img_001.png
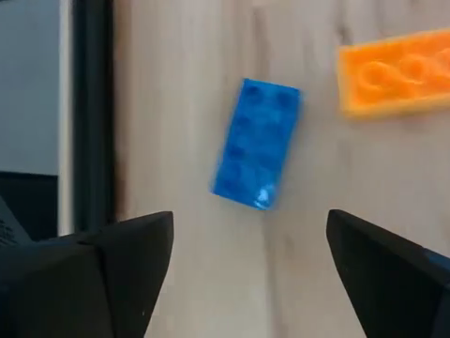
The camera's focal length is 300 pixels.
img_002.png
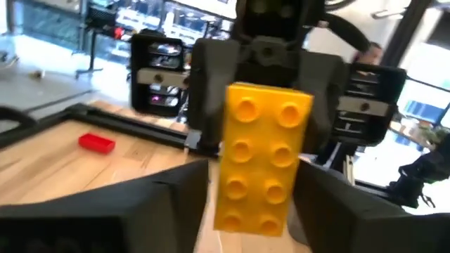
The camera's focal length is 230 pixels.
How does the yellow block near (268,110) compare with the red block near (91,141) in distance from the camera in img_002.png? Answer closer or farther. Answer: closer
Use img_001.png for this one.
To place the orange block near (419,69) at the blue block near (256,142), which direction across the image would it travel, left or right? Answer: left
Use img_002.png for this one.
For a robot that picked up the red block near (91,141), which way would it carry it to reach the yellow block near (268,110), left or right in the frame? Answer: right
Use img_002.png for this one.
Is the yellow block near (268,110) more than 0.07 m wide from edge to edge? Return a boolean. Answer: false
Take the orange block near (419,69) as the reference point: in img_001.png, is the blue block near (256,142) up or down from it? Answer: down
